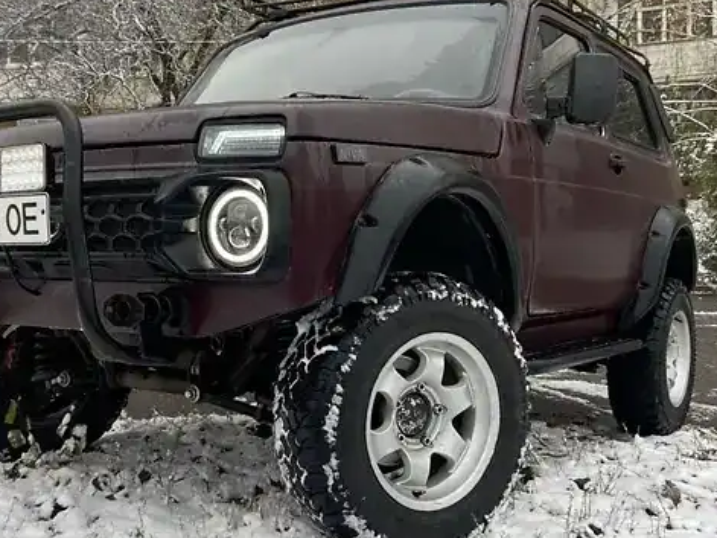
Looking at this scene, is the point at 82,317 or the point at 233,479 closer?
the point at 82,317

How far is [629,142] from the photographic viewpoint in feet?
15.5

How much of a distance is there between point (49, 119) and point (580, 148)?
6.98 feet

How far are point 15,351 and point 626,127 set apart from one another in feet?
9.92

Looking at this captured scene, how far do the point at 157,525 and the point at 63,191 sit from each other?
1144 mm

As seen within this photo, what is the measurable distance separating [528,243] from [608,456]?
3.83 ft

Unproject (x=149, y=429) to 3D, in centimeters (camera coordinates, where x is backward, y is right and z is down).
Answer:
(-452, -98, 75)

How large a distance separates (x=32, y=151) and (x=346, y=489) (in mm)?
1340

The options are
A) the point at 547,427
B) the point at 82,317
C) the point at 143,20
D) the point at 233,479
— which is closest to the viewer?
the point at 82,317

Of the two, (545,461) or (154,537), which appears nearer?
(154,537)

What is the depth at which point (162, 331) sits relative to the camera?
2.66 m

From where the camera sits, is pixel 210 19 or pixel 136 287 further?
pixel 210 19

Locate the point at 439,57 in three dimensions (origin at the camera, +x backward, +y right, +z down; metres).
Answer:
(-3.73, 0.30, -0.81)

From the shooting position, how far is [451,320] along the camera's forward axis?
295cm

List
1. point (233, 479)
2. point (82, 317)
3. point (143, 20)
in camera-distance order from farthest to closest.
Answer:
point (143, 20)
point (233, 479)
point (82, 317)

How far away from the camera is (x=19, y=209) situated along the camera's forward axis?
2.77 m

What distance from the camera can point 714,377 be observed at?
6.70 m

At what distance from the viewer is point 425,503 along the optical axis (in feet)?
9.67

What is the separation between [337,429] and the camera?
8.72ft

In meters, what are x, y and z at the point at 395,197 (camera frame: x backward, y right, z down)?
(-2.77, 0.10, -0.20)

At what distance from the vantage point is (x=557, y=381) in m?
6.43

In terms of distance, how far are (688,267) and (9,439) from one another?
3.44m

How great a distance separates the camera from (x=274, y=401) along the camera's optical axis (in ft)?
9.07
